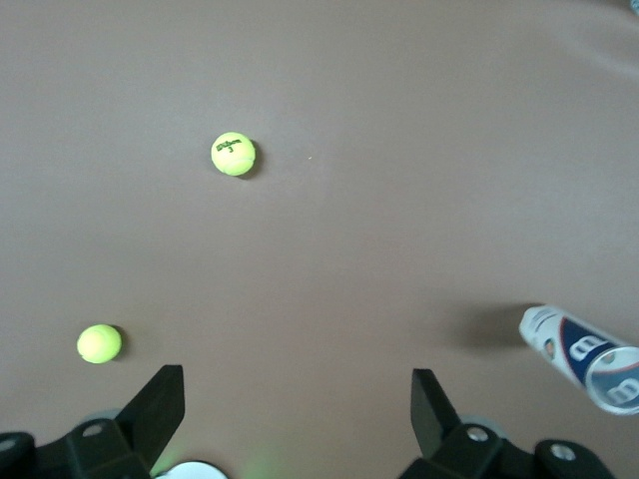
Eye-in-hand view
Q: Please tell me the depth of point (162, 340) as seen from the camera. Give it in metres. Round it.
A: Maybe 0.71 metres.
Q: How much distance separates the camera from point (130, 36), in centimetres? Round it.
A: It's about 66 centimetres away.
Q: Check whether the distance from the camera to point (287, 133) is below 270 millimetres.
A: Nope
